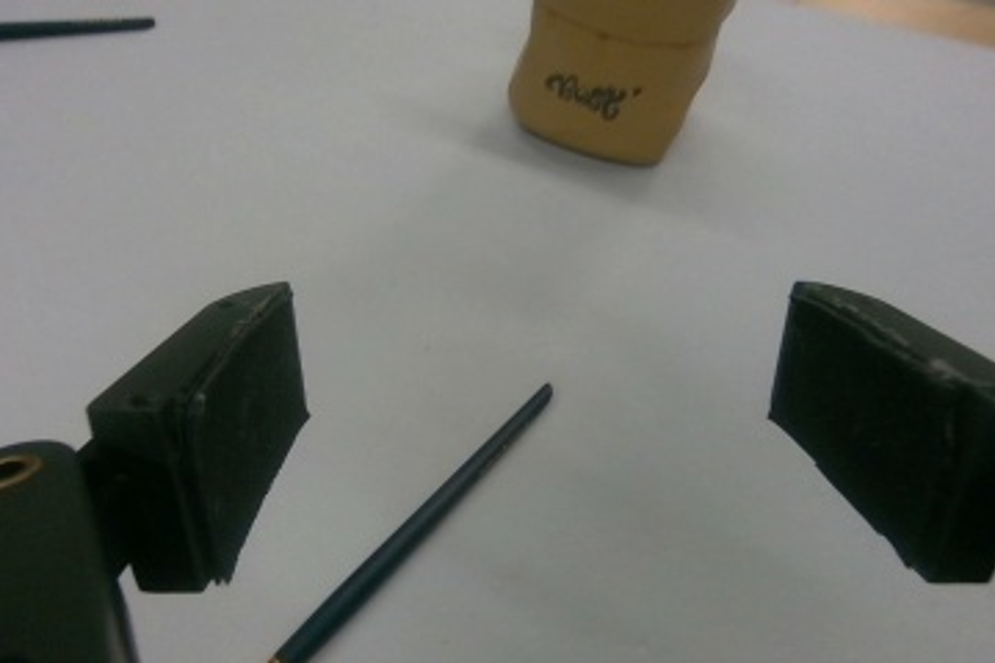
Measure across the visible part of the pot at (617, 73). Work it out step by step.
Actual span ≈ 7.1 cm
Edges: (528, 39), (697, 89)
Span in pixels = √((697 - 528)² + (89 - 39)²) = 176 px
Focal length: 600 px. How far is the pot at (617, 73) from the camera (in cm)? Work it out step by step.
Depth = focal length · actual span / span in pixels = 600 · 7.1 / 176 = 24.2 cm
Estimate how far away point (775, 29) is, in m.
0.335
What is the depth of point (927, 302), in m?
0.226
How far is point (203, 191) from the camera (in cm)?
25.1
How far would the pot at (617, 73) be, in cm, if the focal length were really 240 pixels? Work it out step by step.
Depth = focal length · actual span / span in pixels = 240 · 7.1 / 176 = 9.7 cm
